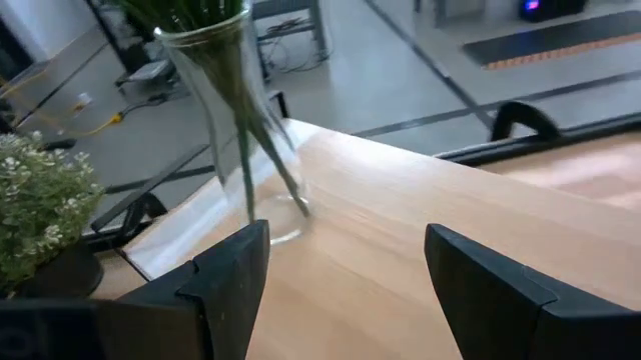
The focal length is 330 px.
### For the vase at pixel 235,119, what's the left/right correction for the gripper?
It comes to 5.6 cm left.

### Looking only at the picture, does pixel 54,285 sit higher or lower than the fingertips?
In the picture, pixel 54,285 appears lower than the fingertips.

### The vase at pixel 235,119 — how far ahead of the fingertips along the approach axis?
7.5 cm forward.

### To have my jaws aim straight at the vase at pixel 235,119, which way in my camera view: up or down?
Up, in its own frame.

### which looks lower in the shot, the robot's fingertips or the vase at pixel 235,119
The robot's fingertips are lower in the shot.

